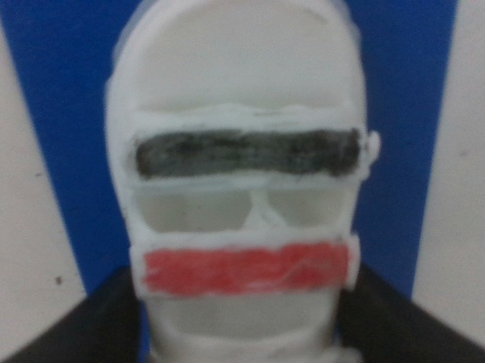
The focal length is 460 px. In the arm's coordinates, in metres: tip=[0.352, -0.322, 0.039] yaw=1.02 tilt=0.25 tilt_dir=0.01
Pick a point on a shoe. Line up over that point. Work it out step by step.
Shoe: at (245, 192)
Going straight down, the gripper lands at: (239, 300)
Gap right in the image ~ 0.001 m
Gap up in the image ~ 0.036 m
Image right, in the arm's axes = (cos(yaw), sin(yaw)) = (cos(1.02), sin(1.02)) = (0.523, 0.852)
Image up, in the arm's axes = (-sin(yaw), cos(yaw)) = (-0.852, 0.523)
Move = gap right * image right + gap up * image up = 0.001 * (0.523, 0.852) + 0.036 * (-0.852, 0.523) = (-0.030, 0.020) m
Goal = tip + move = (0.352, -0.322) + (-0.030, 0.020) = (0.322, -0.302) m
Distance to move = sqrt((-0.030)**2 + 0.020**2) = 0.036 m
Lined up already (within 0.02 m)? 0.036 >= 0.02, so no
